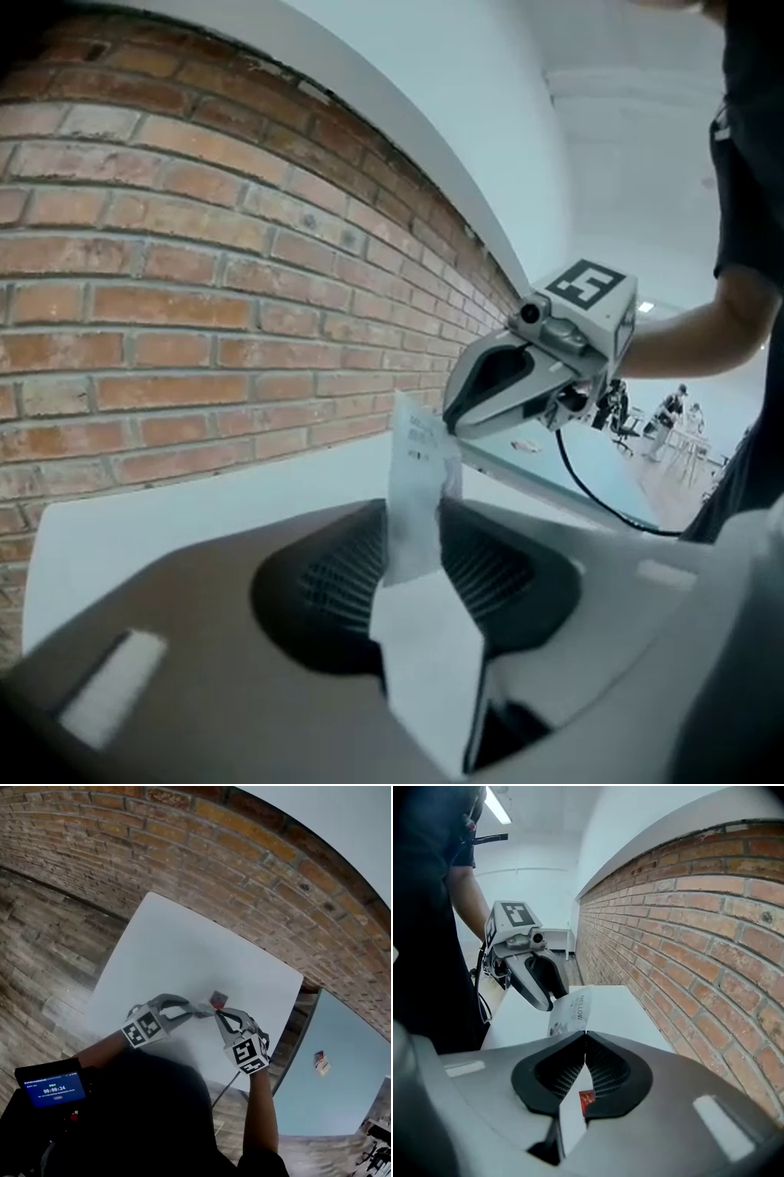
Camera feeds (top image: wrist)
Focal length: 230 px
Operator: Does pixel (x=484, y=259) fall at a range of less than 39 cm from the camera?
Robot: Nope
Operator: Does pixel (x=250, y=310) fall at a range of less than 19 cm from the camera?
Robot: Nope
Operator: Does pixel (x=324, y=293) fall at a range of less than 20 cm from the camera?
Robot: Nope
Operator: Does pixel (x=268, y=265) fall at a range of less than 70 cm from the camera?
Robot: Yep
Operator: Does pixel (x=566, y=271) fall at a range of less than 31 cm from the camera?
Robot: Yep
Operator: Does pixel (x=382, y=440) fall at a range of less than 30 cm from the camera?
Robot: Nope
